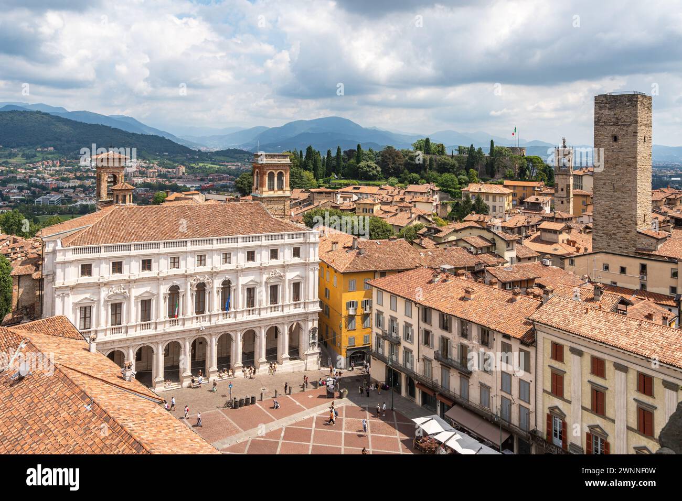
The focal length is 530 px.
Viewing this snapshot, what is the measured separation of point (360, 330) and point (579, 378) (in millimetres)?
24400

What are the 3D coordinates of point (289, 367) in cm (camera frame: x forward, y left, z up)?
(4866, 467, -1070)

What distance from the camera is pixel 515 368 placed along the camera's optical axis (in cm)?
3150

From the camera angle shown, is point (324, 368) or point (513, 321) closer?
point (513, 321)

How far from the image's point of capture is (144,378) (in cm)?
4478

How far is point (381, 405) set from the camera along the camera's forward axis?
39438 mm

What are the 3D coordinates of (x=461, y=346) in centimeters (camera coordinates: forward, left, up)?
(3597, -812, -646)

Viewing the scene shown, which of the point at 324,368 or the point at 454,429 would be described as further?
the point at 324,368

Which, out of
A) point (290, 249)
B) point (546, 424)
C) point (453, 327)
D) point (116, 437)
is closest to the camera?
point (116, 437)

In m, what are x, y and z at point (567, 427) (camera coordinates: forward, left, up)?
(27.98, -11.91, -9.29)

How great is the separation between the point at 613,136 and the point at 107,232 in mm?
49482

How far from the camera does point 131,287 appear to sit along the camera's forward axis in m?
41.5

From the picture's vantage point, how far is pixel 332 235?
62.2 metres

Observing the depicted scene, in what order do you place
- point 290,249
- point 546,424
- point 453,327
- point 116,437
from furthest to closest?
point 290,249
point 453,327
point 546,424
point 116,437

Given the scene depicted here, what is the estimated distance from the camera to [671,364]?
2303 cm

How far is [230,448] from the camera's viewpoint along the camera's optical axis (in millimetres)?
32938

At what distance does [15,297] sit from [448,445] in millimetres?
41634

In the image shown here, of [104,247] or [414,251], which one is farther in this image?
[414,251]

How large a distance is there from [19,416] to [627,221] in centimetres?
5552

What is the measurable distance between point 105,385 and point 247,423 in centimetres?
1805

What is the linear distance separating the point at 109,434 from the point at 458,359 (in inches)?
1007

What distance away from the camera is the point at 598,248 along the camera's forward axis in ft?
188

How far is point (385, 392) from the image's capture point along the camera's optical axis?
43.7 meters
